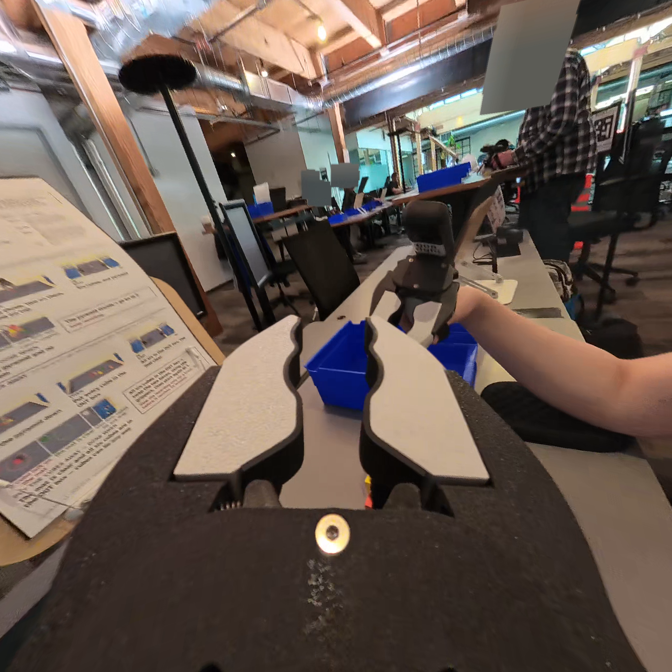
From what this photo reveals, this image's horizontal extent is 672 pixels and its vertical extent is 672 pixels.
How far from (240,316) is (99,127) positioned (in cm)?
212.0

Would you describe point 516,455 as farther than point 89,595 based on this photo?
Yes

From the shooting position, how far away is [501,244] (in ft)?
4.738

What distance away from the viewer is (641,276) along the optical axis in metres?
2.233

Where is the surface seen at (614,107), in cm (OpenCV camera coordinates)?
(196.0, -160.8, 198.2)

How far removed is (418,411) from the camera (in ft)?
0.257

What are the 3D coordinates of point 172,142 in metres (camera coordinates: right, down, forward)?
(-2.730, -3.214, 4.694)

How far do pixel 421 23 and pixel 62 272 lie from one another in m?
6.580

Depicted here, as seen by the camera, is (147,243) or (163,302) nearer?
(163,302)

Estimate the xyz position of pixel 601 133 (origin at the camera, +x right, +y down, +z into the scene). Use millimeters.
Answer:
(1919, -1463, 2038)

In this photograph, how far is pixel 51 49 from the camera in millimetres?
2184

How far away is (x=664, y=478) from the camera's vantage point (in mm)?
403

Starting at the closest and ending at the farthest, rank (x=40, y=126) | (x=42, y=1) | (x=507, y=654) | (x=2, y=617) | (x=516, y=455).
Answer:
1. (x=507, y=654)
2. (x=516, y=455)
3. (x=2, y=617)
4. (x=42, y=1)
5. (x=40, y=126)

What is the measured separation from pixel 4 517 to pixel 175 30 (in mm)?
3546

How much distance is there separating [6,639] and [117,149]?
3.162m

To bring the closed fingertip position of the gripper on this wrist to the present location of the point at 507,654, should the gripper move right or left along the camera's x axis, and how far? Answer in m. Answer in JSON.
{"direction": "right", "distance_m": 0.024}

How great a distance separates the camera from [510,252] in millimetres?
1315

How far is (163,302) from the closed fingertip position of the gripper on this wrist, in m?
0.431

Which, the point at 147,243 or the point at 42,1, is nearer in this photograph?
the point at 147,243

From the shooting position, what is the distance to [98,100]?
7.325 ft

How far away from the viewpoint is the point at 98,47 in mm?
2477

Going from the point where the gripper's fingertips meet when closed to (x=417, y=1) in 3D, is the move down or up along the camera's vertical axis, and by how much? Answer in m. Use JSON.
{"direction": "up", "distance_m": 5.015}

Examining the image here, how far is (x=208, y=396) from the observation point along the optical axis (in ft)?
0.268

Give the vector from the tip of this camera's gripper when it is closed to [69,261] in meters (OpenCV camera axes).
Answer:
(-0.373, -0.097, 0.250)

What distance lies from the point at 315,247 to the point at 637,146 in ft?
6.679

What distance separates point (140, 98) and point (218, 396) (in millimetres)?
4406

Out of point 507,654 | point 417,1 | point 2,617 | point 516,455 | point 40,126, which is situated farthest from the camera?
point 417,1
